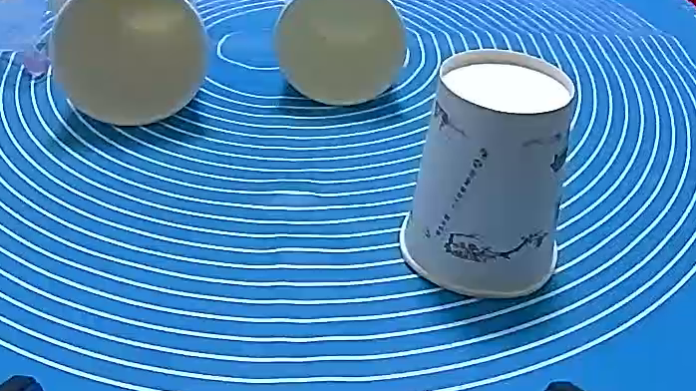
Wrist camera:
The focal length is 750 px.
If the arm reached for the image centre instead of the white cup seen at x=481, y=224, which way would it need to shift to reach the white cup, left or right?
right
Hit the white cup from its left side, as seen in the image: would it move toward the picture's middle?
no
